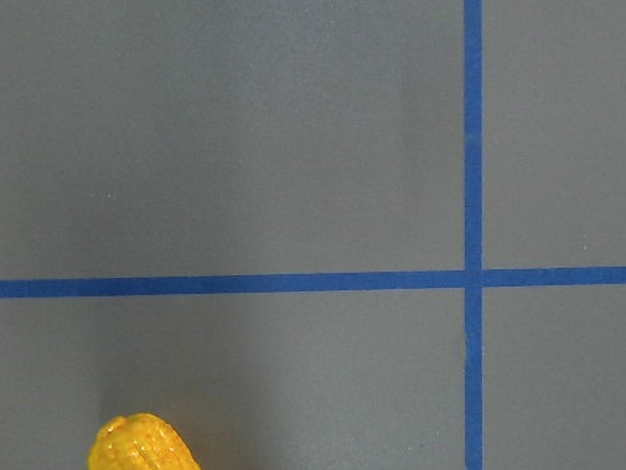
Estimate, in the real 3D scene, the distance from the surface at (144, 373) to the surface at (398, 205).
6.6 inches
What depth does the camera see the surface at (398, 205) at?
12.4 inches
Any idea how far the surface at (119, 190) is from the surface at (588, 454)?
11.9 inches
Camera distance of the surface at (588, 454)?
12.7 inches
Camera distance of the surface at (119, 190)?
12.3 inches
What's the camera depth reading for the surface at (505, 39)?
12.3 inches
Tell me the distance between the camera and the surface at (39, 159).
12.3 inches
